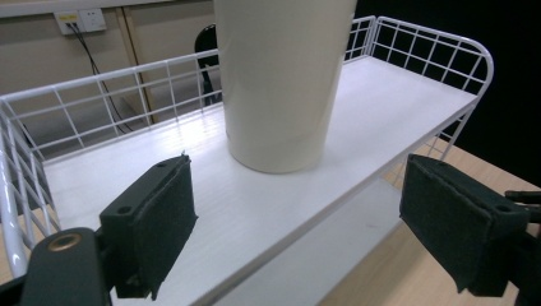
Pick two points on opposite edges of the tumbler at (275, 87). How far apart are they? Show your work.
True size ≈ 7.3 cm
Edge pixels: (222, 87), (337, 87)
Size in pixels = 337 - 222 = 115 px
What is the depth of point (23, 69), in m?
1.185
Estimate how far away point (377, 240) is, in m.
0.388
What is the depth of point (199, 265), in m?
0.145
